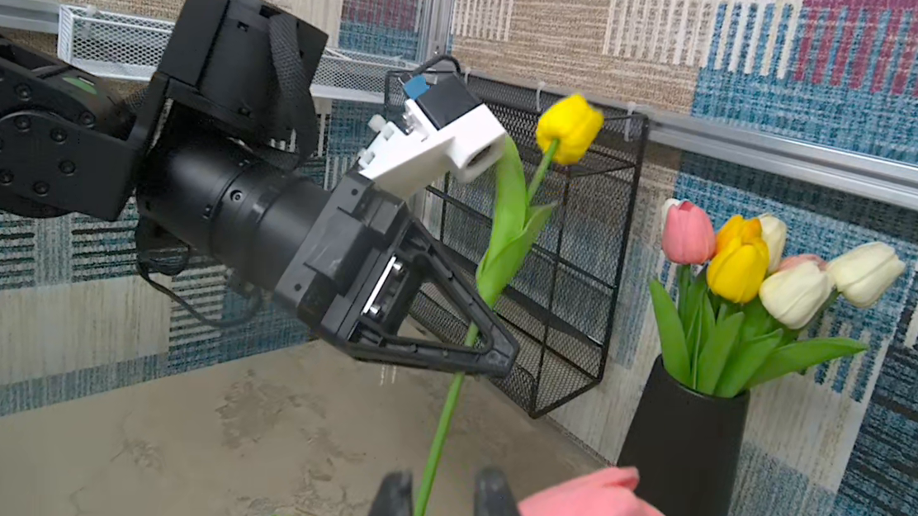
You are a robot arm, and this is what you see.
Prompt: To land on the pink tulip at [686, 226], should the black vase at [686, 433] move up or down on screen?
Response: up

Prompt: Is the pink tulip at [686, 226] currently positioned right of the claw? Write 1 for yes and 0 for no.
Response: 1

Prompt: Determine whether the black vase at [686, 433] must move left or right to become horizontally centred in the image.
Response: left

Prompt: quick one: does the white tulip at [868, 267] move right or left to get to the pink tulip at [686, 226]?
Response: left

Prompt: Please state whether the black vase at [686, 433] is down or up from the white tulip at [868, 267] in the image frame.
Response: down

